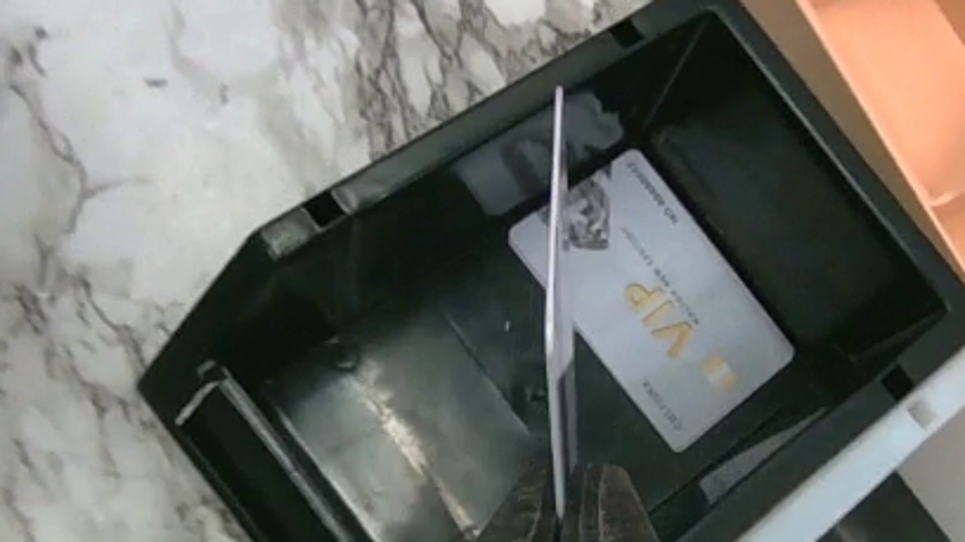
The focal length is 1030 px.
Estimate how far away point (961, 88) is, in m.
0.347
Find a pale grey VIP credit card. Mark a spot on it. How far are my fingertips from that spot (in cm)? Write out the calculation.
Where the fingertips would meet: at (573, 484), depth: about 14.9 cm
Pale grey VIP credit card: at (677, 327), depth: about 32.4 cm
Ahead = object depth - fingertip depth = 32.4 - 14.9 = 17.5 cm
Right of the fingertips: about 2.5 cm
Down from the fingertips: about -2.8 cm
Straight-line distance = sqrt(ahead^2 + right^2 + down^2) = sqrt(17.5^2 + 2.5^2 + (-2.8)^2) = 17.9 cm
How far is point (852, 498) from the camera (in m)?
0.243
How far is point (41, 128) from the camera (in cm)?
29.7
